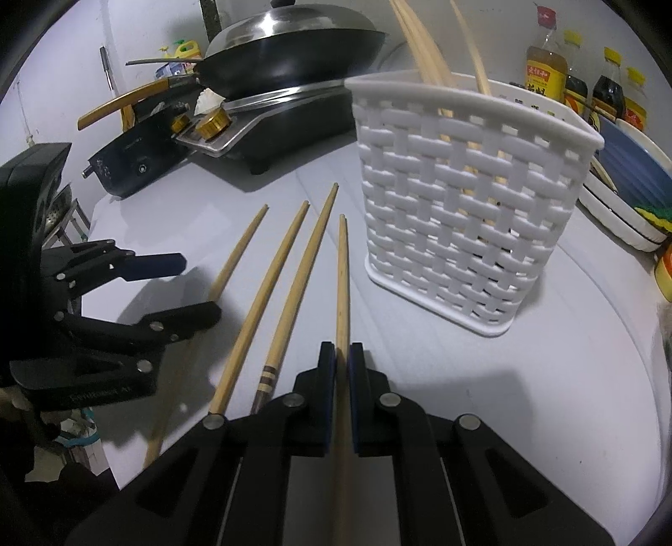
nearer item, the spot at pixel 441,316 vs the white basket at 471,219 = The white basket at 471,219
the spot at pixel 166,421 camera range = 4 in
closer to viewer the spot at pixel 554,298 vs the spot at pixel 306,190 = The spot at pixel 554,298
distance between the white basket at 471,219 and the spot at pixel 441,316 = 3 in
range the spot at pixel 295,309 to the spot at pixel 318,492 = 4 in
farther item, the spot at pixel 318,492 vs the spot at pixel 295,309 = The spot at pixel 295,309
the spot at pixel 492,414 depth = 4 in
